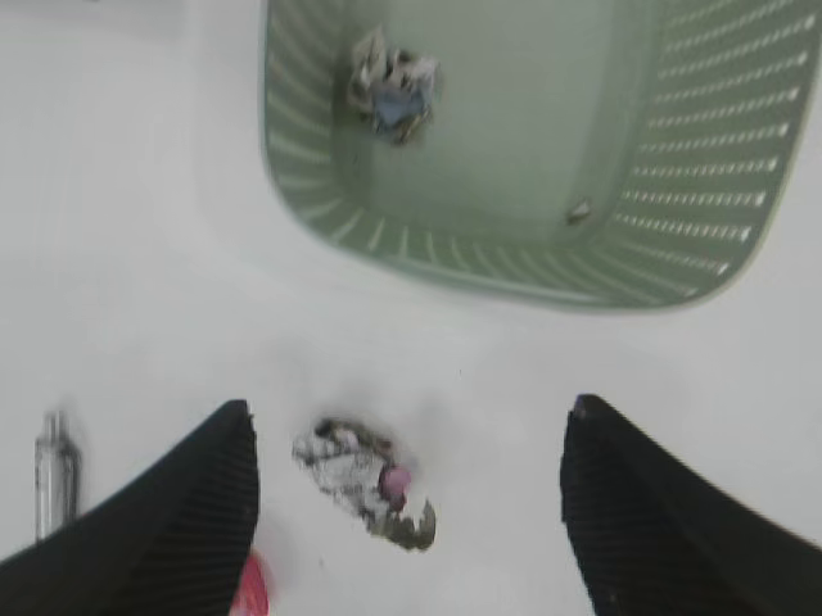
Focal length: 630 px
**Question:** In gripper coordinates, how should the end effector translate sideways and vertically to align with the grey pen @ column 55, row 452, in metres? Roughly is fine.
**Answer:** Left 0.14 metres, down 0.10 metres

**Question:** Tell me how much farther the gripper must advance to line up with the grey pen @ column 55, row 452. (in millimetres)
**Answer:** About 111 millimetres

